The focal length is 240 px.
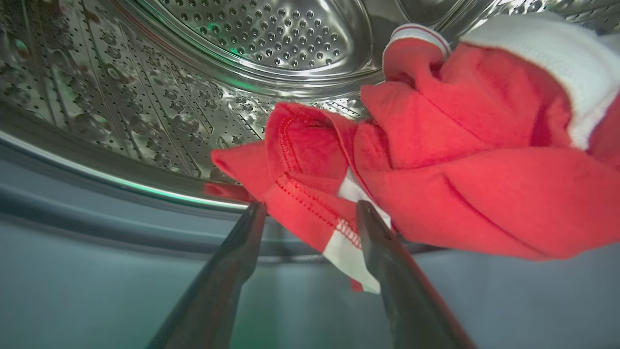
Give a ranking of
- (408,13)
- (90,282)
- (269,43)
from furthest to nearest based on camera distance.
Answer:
(269,43) > (408,13) > (90,282)

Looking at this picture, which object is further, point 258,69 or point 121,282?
point 258,69

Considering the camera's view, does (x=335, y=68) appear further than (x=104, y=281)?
Yes

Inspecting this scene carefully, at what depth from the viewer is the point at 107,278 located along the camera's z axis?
0.11 metres

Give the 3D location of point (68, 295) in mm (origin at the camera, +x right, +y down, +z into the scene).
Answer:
(-103, 46, 94)

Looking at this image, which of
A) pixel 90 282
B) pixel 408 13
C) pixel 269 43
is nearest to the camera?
pixel 90 282

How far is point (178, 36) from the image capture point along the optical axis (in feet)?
1.02

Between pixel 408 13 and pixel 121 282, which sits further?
pixel 408 13

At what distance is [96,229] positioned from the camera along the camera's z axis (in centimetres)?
11.6

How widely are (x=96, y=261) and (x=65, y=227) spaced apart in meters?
0.02

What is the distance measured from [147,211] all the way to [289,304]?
9.7 centimetres

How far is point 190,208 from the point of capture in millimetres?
147

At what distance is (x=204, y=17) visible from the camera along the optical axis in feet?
0.99

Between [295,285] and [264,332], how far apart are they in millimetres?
26

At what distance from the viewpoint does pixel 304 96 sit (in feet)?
1.18

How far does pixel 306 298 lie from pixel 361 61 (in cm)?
33.1

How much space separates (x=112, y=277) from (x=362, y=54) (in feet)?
1.19

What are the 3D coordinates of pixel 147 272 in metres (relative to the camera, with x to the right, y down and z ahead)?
(-0.081, 0.043, 0.115)

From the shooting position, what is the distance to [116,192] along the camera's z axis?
13.2 centimetres

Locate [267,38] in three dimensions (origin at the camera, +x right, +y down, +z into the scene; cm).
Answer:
(-6.1, -20.7, 32.4)

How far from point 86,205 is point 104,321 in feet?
0.20

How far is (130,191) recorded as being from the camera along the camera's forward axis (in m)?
0.14

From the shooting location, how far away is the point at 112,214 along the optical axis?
0.410 ft
